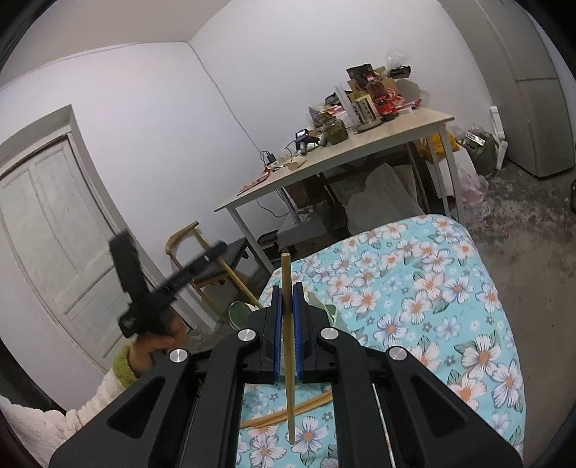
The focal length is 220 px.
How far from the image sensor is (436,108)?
134.8 cm

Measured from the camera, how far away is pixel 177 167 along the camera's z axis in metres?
1.550

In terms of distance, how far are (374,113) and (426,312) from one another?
107.0 centimetres

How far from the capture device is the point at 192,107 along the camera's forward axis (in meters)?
1.758

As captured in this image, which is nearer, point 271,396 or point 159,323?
point 159,323

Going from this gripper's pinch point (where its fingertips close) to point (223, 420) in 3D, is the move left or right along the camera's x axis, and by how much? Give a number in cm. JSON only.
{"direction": "left", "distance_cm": 1.7}

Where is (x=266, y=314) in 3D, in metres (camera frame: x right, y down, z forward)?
(-0.008, 0.034, 0.094)

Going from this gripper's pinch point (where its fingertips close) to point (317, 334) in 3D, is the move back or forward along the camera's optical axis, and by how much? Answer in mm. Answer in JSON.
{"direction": "back", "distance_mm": 51}

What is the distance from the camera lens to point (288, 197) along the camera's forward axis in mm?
1679

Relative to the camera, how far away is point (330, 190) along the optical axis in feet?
6.606

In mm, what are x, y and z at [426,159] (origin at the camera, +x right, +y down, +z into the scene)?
(1053, -587, 1335)

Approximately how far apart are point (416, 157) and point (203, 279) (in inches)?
68.31

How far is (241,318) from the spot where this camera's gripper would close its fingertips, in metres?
0.269

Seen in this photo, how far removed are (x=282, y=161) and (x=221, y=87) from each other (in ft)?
5.058

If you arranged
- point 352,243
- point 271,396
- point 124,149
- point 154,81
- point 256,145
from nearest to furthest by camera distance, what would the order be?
point 271,396
point 352,243
point 124,149
point 154,81
point 256,145

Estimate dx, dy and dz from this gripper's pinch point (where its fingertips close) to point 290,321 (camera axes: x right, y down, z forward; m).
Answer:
(0.002, 0.008, -0.017)

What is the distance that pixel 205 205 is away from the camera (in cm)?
170.9

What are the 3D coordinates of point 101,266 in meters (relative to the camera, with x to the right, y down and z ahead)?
(-1.296, 0.204, 1.152)

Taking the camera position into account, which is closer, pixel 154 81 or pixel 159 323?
pixel 159 323

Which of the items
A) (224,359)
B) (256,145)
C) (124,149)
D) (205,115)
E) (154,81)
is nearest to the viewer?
(224,359)

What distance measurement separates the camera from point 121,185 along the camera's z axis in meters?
1.157

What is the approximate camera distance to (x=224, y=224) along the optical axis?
71.86 inches

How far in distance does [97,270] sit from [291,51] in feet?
8.104

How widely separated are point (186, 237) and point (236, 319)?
132.8cm

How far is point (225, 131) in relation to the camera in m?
2.071

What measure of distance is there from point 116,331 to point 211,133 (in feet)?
6.297
